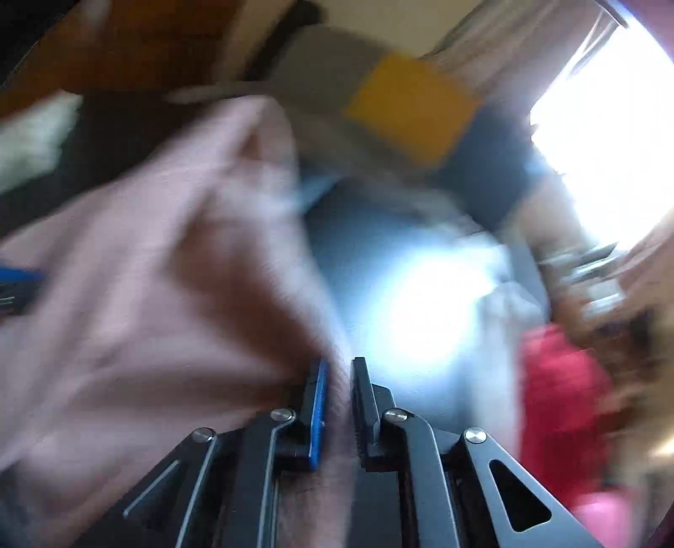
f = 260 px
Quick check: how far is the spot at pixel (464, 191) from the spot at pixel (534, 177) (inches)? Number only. 12.3
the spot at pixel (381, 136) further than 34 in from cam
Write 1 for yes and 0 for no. 0
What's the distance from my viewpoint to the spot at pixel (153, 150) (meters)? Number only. 0.252
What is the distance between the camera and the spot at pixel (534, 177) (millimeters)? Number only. 661
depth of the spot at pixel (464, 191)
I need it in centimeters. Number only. 74.4
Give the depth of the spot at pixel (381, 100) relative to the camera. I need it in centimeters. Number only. 65.0
